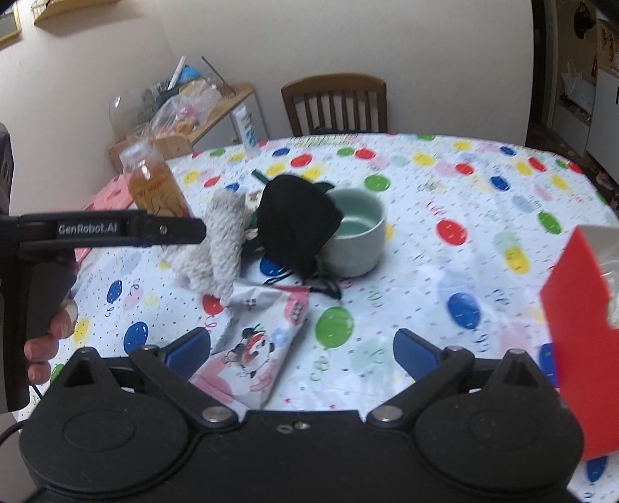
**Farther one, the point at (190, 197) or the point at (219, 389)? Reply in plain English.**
I think the point at (190, 197).

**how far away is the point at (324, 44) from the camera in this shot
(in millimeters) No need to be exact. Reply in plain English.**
I'd say 905 mm.

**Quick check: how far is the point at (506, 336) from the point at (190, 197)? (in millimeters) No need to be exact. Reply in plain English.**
approx 573 mm

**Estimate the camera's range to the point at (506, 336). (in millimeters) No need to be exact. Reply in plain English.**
It's roughly 235 mm from the lens.

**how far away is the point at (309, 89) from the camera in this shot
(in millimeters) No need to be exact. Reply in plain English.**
I'd estimate 1038 mm.

